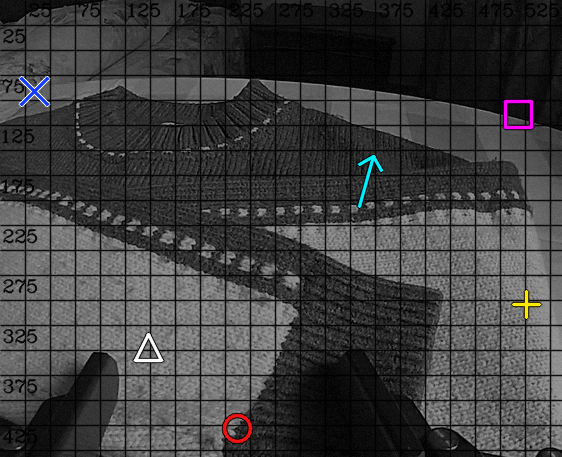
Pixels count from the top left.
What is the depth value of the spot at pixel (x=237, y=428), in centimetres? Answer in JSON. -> {"value_cm": 10.1}
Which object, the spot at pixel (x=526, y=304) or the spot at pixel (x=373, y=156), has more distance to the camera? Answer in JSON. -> {"value": "spot at pixel (x=373, y=156)"}
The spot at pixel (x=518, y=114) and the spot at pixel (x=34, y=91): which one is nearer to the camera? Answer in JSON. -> {"value": "spot at pixel (x=34, y=91)"}
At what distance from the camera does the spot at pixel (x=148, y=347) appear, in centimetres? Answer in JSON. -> {"value_cm": 12.2}
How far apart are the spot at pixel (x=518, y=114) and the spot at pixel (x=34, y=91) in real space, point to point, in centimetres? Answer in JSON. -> {"value_cm": 74.6}
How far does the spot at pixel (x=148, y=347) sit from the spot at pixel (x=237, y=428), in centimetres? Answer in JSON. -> {"value_cm": 4.1}
